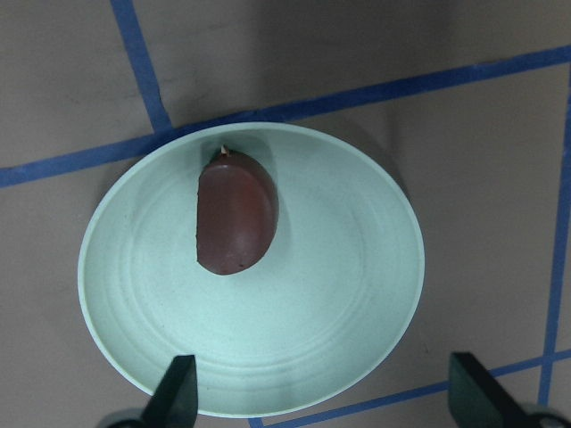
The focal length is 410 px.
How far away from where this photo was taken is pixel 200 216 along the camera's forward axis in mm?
208

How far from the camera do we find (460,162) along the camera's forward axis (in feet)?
0.835

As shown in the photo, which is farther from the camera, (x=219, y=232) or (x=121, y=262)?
(x=121, y=262)

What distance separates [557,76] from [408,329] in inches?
7.46

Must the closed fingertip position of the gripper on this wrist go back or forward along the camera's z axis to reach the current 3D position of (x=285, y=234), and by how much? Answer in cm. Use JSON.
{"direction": "forward", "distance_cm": 9.5}

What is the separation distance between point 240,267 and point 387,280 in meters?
0.105

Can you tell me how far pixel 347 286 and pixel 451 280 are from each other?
76mm

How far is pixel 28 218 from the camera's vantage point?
0.234 metres

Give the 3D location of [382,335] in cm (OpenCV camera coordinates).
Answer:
(6.3, 8.0, 27.6)

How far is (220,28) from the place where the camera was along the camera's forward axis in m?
0.209

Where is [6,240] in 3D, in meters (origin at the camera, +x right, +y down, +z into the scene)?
(-0.162, 0.014, 0.237)

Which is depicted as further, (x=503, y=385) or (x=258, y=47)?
(x=503, y=385)

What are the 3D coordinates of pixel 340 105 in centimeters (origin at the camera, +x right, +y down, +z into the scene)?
(2.9, -6.2, 23.1)

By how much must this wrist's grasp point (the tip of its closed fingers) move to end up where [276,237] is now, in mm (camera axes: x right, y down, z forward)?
(-20, -44, 95)

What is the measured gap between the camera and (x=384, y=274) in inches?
10.58

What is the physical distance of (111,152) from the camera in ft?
0.740

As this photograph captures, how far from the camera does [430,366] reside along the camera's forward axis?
321 millimetres

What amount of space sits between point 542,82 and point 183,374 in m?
0.248

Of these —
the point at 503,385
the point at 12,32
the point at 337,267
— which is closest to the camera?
the point at 12,32

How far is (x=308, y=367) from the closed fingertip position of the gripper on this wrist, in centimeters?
13.9

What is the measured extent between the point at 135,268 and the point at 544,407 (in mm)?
360

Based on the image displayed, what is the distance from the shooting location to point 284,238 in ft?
0.842

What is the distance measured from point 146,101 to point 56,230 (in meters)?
0.093

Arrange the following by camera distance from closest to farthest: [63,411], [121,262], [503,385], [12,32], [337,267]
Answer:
[12,32] → [121,262] → [337,267] → [63,411] → [503,385]

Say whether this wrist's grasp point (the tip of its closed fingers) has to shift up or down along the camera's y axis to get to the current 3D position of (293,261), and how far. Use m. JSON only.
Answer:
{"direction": "up", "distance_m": 0.028}

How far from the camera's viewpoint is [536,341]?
32.5 centimetres

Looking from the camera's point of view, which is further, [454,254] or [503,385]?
[503,385]
